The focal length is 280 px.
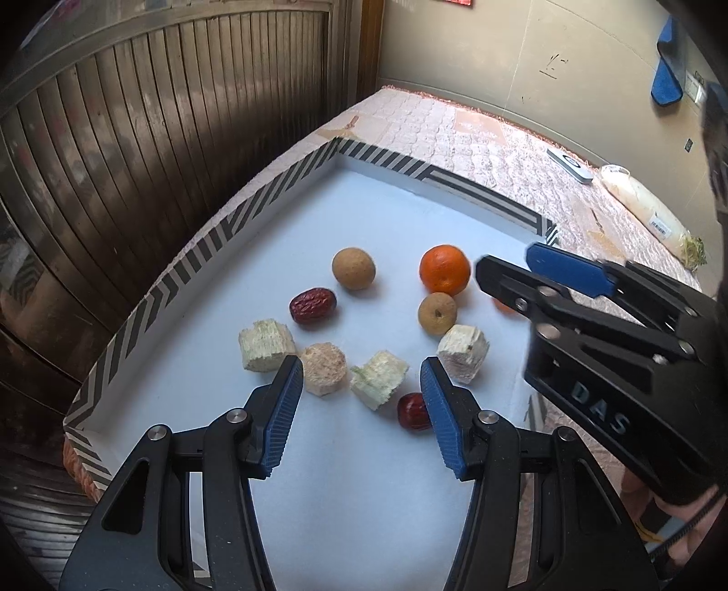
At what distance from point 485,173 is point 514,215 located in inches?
4.64

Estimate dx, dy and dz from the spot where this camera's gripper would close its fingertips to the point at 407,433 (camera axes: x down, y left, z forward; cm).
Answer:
(3.9, -2.6, 0.7)

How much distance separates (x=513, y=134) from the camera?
1.369 ft

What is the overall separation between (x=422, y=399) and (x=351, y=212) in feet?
0.532

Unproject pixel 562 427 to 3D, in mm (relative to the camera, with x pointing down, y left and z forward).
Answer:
(41, -64, 65)

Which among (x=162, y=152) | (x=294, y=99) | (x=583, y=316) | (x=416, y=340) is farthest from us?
(x=294, y=99)

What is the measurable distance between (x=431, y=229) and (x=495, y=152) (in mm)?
246

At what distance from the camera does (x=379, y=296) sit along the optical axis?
0.185 metres

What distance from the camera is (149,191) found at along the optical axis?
0.234 metres

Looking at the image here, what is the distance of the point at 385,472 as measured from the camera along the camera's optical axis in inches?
4.93

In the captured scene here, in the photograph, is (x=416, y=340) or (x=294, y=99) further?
(x=294, y=99)

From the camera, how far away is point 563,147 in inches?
17.77

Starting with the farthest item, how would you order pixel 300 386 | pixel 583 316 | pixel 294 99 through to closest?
pixel 294 99 > pixel 300 386 > pixel 583 316

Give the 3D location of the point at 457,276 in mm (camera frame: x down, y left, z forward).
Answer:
(-13, -60, 166)

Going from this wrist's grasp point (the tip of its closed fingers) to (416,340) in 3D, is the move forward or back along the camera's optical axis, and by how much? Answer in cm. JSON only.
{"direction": "forward", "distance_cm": 3.8}

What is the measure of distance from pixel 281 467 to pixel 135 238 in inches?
11.35

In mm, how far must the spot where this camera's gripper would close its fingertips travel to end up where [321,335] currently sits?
44

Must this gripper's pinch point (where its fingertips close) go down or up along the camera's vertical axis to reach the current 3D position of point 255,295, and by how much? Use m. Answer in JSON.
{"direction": "up", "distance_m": 0.036}

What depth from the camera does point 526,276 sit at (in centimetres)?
10.5

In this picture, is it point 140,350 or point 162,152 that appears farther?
point 162,152

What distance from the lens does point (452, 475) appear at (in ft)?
0.408

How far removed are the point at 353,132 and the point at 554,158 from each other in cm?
37.2

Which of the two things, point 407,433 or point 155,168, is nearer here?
point 407,433

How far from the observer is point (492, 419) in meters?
0.073

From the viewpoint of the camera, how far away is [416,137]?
0.339 m

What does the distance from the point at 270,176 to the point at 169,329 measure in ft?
0.616

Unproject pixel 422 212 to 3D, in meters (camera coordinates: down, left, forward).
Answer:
(-0.075, -0.055, 0.237)
